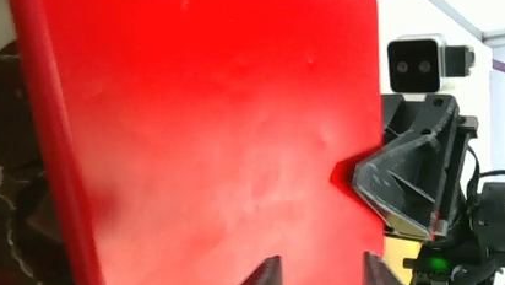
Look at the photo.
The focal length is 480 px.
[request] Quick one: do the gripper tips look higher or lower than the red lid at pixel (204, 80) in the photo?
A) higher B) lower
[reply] B) lower
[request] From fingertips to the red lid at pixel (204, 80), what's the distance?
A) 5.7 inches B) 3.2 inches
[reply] B) 3.2 inches
